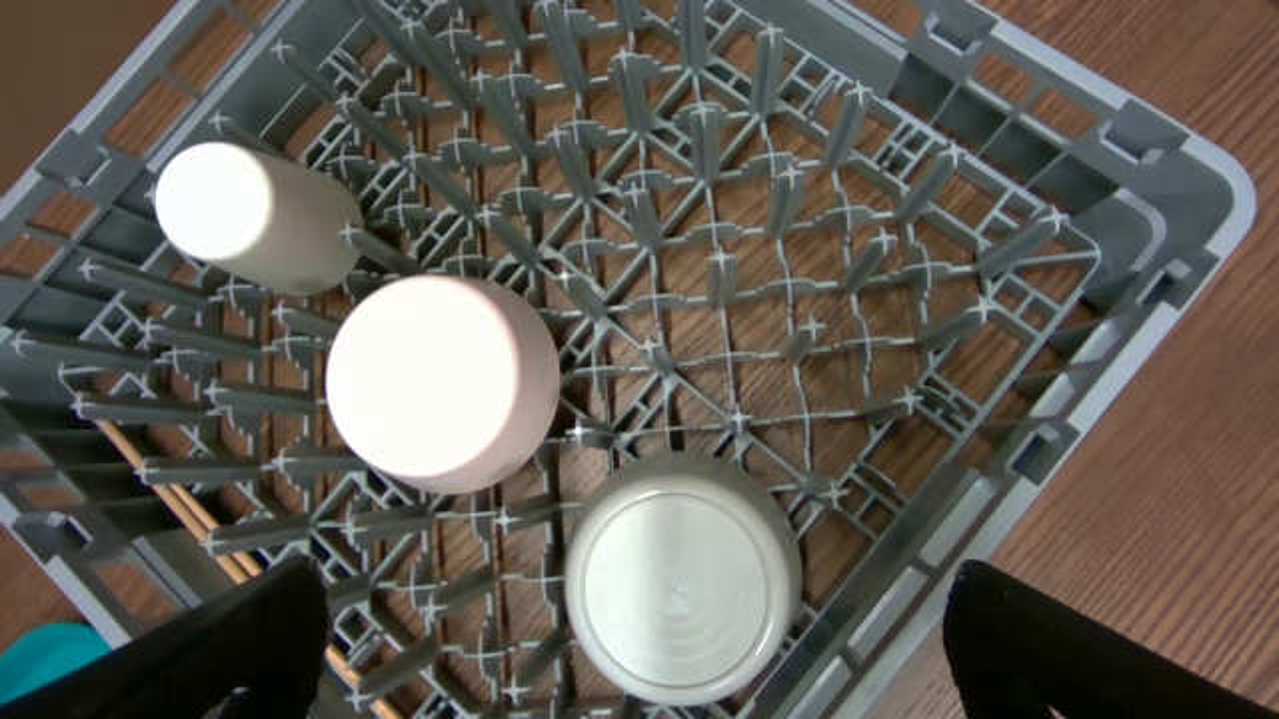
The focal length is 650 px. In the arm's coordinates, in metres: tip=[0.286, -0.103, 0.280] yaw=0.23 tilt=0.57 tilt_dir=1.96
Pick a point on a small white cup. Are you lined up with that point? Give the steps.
Small white cup: pixel (254, 212)
Spot straight below the gripper: (679, 497)
Offset right in the image ≈ -0.201 m
Offset up in the image ≈ 0.130 m
Image right, in the arm's axes = (cos(yaw), sin(yaw)) = (cos(0.23), sin(0.23)) = (0.974, 0.228)
Image up, in the arm's axes = (-sin(yaw), cos(yaw)) = (-0.228, 0.974)
Move = offset right * image right + offset up * image up = -0.201 * (0.974, 0.228) + 0.130 * (-0.228, 0.974) = (-0.225, 0.081) m
New position = tip + move = (0.286, -0.103) + (-0.225, 0.081) = (0.061, -0.022) m
Distance to move = sqrt((-0.225)^2 + 0.081^2) = 0.239 m
Lined up (within 0.02 m)? 0.239 >= 0.02, so no
